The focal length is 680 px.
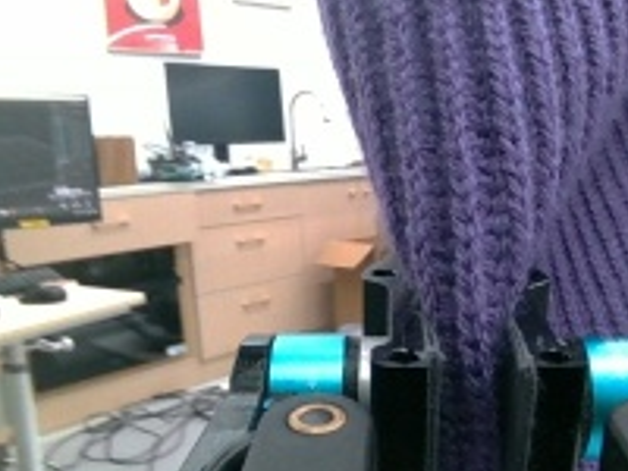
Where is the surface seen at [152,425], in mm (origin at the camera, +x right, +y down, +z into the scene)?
(-586, 698, 2521)

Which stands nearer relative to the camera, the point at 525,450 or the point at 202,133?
the point at 525,450

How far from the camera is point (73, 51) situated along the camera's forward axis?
3093mm

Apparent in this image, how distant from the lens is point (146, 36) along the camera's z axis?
10.888 feet

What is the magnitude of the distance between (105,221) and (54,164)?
783 mm

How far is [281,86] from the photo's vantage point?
3.551m

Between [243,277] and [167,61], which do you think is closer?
[243,277]

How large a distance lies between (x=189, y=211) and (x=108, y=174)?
1.122 ft

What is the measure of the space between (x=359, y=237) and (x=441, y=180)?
3.405 m

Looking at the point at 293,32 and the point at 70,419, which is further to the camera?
the point at 293,32

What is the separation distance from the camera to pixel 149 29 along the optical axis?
10.910ft

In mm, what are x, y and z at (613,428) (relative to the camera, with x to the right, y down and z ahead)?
(31, 20, 67)

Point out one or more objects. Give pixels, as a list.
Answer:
- ribbed fabric [598,146]

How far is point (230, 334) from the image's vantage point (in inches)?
117.40

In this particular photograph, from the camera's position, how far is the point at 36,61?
2.989 meters

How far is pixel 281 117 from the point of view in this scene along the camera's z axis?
3552 millimetres

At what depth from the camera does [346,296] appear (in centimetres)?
316.5

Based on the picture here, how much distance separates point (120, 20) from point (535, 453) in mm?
3422
